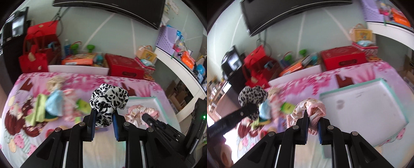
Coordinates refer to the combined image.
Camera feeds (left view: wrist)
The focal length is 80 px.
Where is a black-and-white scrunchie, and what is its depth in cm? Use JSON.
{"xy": [109, 100], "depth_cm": 10.3}
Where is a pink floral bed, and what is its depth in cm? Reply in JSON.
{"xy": [90, 78], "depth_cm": 44.8}
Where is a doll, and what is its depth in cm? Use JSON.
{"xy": [54, 98], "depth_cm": 21.4}
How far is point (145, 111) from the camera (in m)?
0.166
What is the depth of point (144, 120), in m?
0.151
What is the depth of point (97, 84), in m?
0.427
